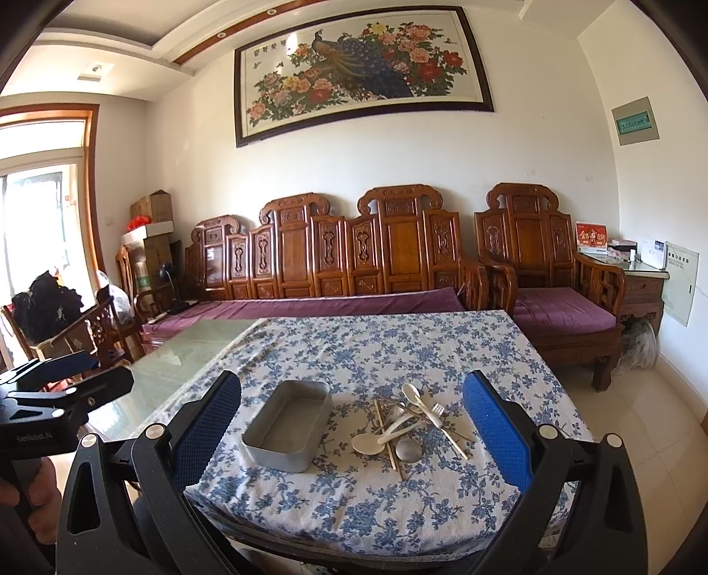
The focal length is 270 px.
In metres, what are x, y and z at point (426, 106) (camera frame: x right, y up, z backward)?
(0.468, 1.211, -1.359)

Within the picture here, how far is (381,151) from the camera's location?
5.035 feet

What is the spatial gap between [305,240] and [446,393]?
142.1 cm

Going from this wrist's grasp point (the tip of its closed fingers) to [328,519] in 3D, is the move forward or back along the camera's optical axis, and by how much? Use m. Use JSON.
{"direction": "forward", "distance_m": 0.166}

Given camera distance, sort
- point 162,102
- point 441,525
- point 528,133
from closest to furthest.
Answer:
point 441,525 → point 528,133 → point 162,102

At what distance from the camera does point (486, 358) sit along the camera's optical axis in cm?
65.0

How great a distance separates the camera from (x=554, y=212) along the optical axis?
4.338ft

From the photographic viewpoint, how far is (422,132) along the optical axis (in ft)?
4.714

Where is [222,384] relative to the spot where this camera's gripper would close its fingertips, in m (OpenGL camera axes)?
(-0.053, 0.002, 0.032)

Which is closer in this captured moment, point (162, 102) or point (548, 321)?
point (548, 321)

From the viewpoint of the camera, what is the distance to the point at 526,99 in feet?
3.836

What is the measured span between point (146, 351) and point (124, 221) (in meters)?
1.253

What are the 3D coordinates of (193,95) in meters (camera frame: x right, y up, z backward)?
(-1.405, 1.800, -1.591)

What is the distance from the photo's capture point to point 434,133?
142.4 centimetres

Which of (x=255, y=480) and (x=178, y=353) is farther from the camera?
(x=178, y=353)

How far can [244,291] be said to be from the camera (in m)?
1.876

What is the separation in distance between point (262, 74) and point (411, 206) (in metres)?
1.537

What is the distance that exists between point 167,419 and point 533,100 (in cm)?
243.1

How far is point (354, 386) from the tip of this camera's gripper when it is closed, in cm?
52.3

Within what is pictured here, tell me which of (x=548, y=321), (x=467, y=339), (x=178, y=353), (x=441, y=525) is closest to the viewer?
(x=441, y=525)

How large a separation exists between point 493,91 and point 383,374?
1848mm

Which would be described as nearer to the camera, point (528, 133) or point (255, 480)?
point (255, 480)

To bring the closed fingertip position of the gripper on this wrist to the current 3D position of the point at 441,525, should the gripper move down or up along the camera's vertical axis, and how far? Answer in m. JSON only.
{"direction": "down", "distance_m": 0.277}

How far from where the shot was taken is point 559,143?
1.206 m

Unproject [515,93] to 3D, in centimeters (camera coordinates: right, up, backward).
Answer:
(108.9, 137.1, -117.4)

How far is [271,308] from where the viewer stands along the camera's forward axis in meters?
1.614

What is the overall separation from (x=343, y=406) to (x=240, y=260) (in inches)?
63.85
